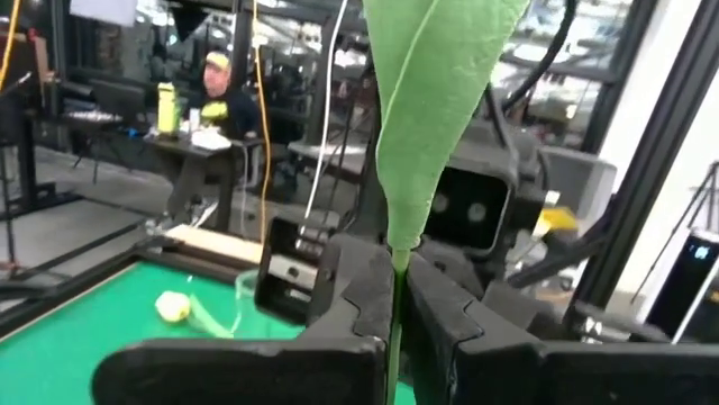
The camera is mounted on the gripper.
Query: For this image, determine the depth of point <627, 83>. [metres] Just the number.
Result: 2.9
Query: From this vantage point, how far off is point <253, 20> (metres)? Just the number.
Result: 2.9
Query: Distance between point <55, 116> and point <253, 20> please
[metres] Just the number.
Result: 1.7
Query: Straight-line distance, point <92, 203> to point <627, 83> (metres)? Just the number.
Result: 4.2
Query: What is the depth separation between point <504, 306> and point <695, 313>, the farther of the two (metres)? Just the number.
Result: 1.4
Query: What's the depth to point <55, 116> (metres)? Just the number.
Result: 1.8
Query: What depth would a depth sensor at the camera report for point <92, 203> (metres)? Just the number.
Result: 2.6
